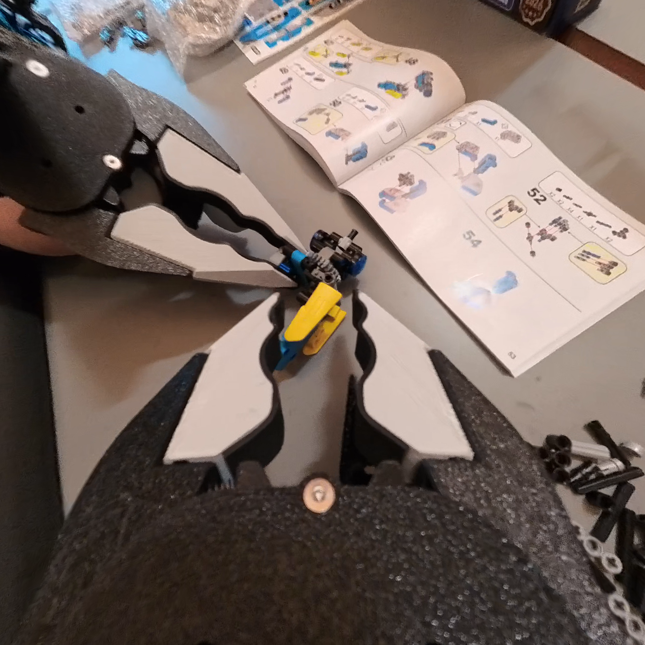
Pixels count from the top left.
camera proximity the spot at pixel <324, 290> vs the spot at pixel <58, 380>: The spot at pixel <324, 290>.
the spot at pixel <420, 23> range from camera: 26.9 cm.
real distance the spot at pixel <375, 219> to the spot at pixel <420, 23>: 24.3 cm.
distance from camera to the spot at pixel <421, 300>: 18.1 cm.
